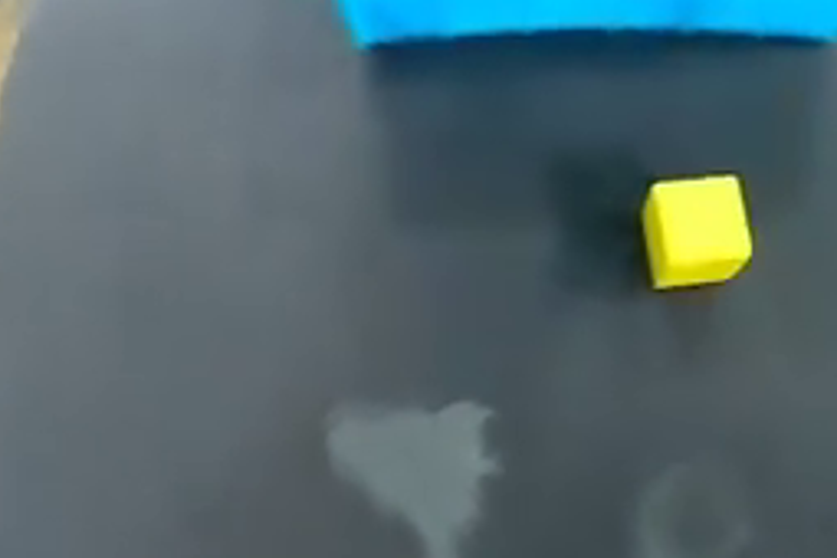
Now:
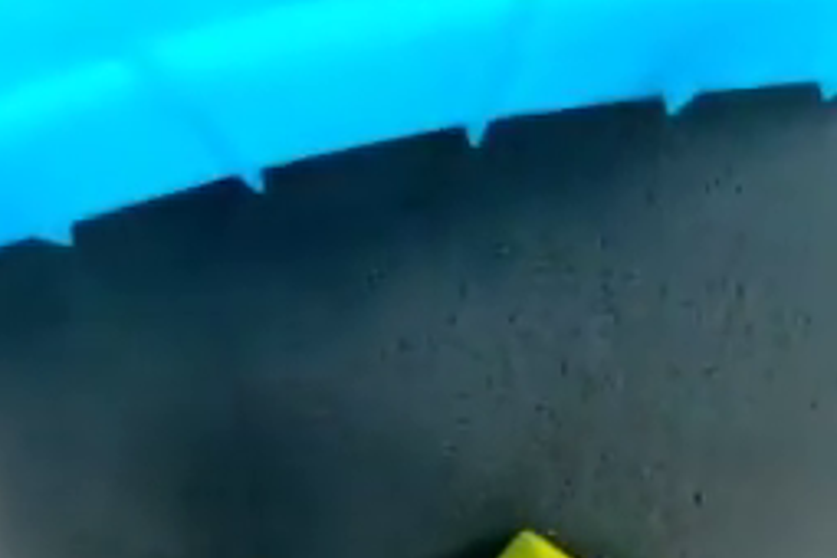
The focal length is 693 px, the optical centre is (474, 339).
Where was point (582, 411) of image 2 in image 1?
[636, 128]
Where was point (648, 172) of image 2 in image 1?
[674, 56]
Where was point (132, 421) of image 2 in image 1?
[457, 104]
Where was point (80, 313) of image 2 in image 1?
[443, 67]
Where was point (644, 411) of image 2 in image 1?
[662, 134]
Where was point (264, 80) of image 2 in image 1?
out of view
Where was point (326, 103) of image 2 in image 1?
out of view
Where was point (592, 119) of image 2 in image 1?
[654, 36]
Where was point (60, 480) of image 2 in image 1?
[416, 122]
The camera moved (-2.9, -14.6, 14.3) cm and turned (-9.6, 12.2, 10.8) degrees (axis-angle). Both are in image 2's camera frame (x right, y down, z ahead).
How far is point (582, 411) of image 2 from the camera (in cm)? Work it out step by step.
In image 1: (636, 128)
Lens distortion: too large to triangulate
Depth ≈ 11.1 cm
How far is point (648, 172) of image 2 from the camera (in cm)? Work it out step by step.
In image 1: (674, 56)
Lens distortion: too large to triangulate
Depth ≈ 11.4 cm
